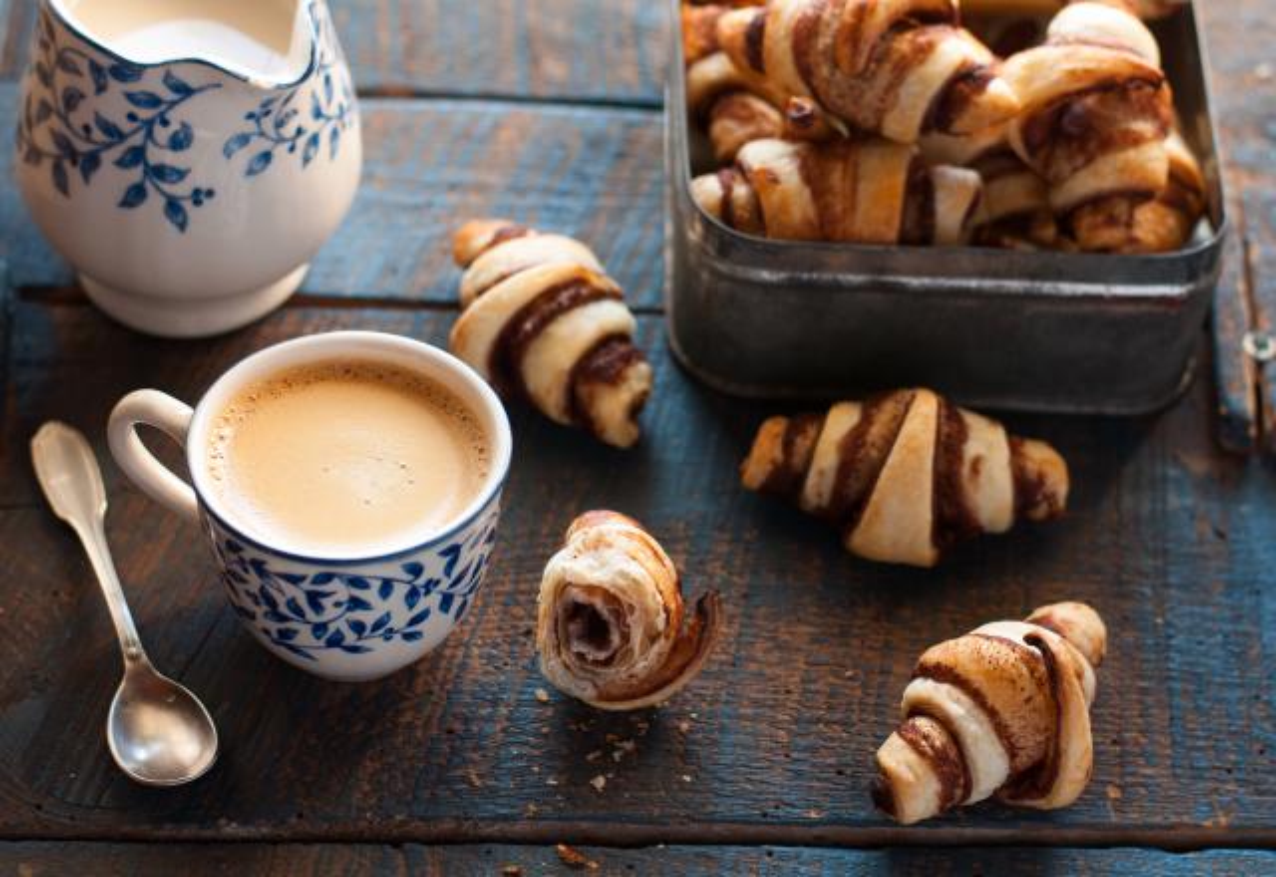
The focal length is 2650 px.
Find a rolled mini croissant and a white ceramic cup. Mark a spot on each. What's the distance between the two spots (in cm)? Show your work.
Rolled mini croissant: pixel (908, 473), depth ≈ 66.8 cm
White ceramic cup: pixel (327, 586), depth ≈ 59.5 cm
Gap across the image ≈ 14.0 cm
Depth gap = 66.8 - 59.5 = 7.3 cm
Distance = √(gap across the image² + depth gap²) = √(14.0² + 7.3²) = 15.8 cm
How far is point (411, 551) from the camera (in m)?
0.591
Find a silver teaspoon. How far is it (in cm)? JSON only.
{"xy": [144, 696], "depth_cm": 63.2}
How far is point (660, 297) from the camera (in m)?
0.751
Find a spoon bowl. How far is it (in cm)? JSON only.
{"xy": [160, 730], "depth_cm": 62.8}
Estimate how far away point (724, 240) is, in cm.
68.2
